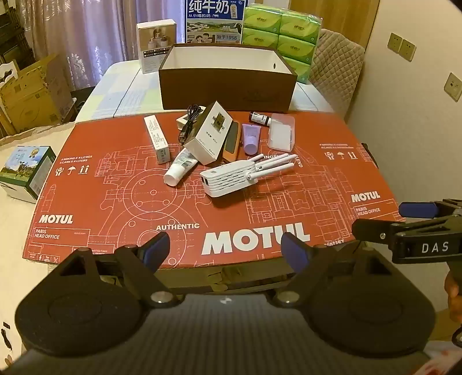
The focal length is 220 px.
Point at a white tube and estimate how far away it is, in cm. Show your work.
Location: (180, 169)
Endpoints: (172, 162), (185, 174)
Span in pixels = √((185 − 172)² + (174 − 162)²) = 18 px
Real span ≈ 3.3 cm
Depth = focal length × real span / span in pixels = 220 × 3.3 / 18 = 40.3 cm
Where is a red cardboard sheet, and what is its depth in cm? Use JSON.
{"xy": [115, 208], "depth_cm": 34.4}
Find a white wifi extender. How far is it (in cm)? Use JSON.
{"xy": [231, 179], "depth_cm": 33.9}
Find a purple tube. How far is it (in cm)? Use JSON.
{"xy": [251, 138], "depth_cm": 44.0}
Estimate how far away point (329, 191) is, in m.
0.400
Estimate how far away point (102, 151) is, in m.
0.430
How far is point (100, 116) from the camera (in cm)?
51.2
